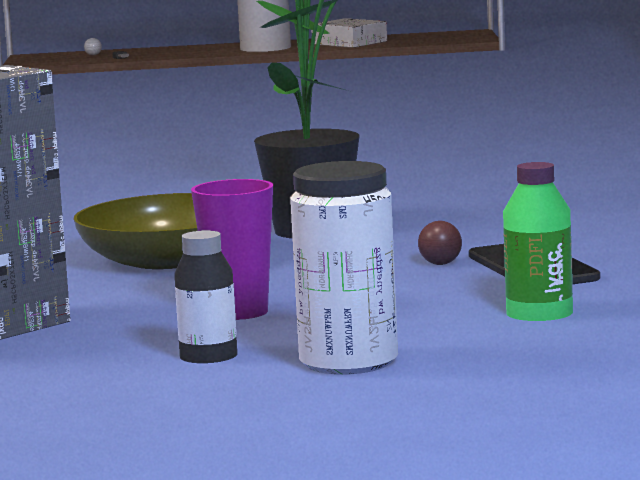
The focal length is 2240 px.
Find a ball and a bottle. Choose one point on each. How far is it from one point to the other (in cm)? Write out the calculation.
Ball: at (439, 242), depth ≈ 200.3 cm
Bottle: at (537, 247), depth ≈ 180.3 cm
Difference in the image plane ≈ 6.8 cm
Depth difference = 200.3 - 180.3 = 20.0 cm
Straight-line distance = √(difference in the image plane² + depth difference²) = √(6.8² + 20.0²) = 21.1 cm
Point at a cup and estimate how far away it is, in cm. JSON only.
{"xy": [240, 235], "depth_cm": 184.7}
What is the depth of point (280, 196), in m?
2.15
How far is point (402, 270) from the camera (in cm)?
201.1
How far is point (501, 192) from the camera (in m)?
2.33
